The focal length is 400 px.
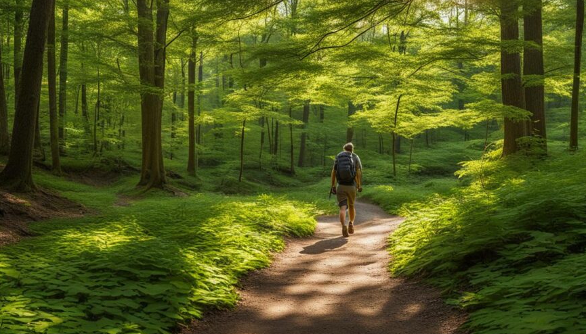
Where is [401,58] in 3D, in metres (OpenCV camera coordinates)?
(3.97, -3.97, 14.70)

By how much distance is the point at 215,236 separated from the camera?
7.06 metres

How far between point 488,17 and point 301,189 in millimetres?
15197

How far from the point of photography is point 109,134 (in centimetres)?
2258

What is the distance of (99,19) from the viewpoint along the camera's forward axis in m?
14.2

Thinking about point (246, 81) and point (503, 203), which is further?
point (246, 81)

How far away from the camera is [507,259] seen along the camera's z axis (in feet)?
13.3

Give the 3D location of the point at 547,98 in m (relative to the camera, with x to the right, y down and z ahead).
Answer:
(14.58, -3.94, 22.54)

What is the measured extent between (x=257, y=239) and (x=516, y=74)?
765cm

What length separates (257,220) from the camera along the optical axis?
29.1 ft

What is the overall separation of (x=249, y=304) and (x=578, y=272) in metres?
3.44

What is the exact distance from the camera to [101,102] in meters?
24.8

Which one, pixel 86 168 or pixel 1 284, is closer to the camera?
pixel 1 284

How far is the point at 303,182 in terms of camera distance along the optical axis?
91.8 ft

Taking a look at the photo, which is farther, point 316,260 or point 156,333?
point 316,260

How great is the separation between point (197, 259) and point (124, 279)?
1.19m

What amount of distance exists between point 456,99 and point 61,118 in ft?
132

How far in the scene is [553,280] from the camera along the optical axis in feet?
9.51

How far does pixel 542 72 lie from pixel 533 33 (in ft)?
3.48

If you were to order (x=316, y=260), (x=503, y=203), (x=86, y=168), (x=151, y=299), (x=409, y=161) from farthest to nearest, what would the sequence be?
(x=409, y=161) → (x=86, y=168) → (x=316, y=260) → (x=503, y=203) → (x=151, y=299)

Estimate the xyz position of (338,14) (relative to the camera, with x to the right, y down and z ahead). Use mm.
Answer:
(737, -2462, 6543)

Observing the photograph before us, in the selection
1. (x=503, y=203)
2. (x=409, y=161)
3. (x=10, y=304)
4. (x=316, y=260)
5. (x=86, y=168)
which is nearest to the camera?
(x=10, y=304)

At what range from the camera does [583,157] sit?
7.22 m
